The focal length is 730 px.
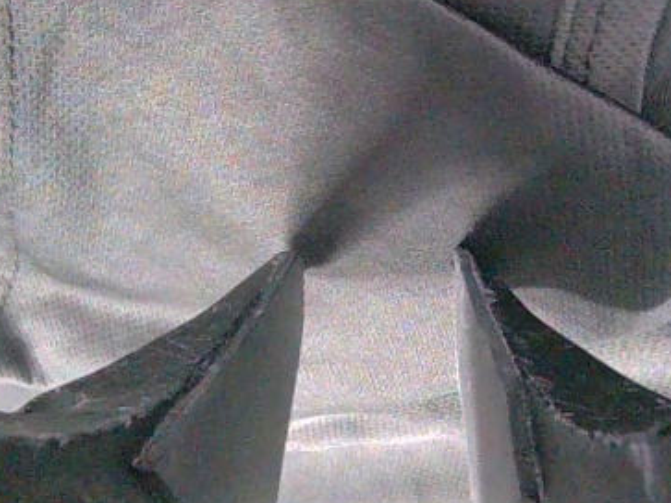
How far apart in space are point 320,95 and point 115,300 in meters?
0.089

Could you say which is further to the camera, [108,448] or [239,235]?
[239,235]

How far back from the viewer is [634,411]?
7.2 cm

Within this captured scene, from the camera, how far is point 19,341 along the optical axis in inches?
8.19

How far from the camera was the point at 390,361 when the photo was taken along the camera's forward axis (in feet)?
0.565

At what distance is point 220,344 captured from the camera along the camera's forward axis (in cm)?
10.0

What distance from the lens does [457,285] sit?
140 mm

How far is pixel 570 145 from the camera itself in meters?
0.118

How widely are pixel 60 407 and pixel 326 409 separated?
4.79 inches

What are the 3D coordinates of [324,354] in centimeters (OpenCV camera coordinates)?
(-0.2, 2.4, 17.5)

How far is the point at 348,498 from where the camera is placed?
24.5 cm

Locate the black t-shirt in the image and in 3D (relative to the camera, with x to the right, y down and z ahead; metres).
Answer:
(261, 95), at (-0.013, -0.027, 0.127)

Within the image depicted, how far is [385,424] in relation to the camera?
196 millimetres

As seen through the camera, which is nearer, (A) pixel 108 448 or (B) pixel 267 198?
(A) pixel 108 448

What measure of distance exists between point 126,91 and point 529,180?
0.075m

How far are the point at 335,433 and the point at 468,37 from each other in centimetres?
12.8

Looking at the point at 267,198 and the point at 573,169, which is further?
the point at 267,198

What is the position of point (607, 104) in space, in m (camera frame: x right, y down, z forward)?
(0.043, -0.023, 0.111)
